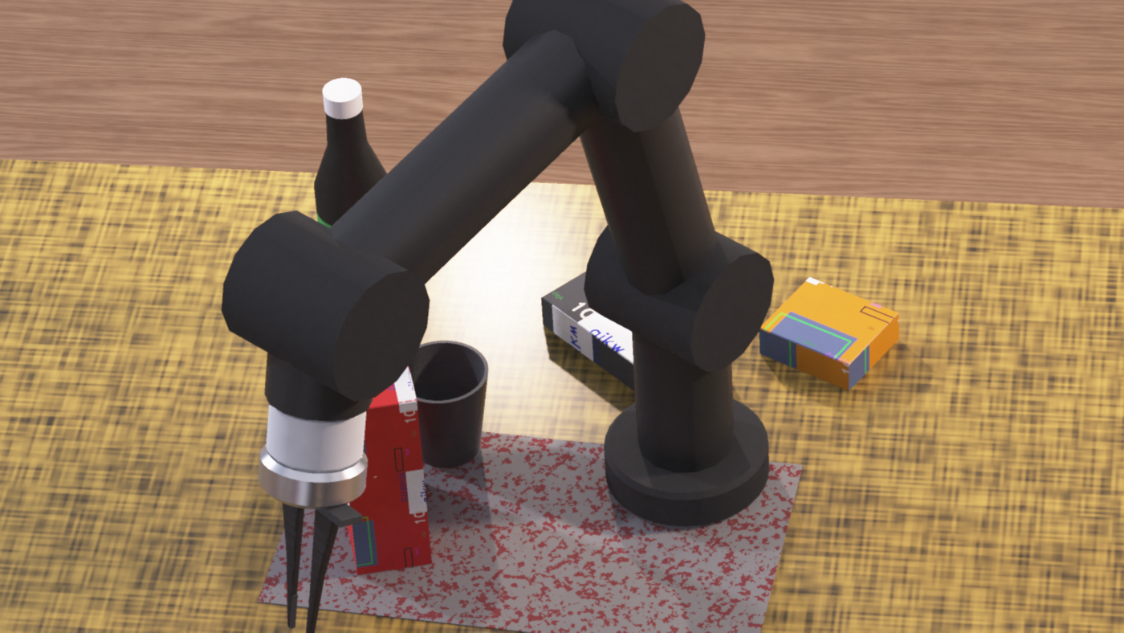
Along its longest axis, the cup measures 0.10 meters.
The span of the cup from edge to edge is 0.05 meters.
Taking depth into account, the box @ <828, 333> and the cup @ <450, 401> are 0.32 meters apart.
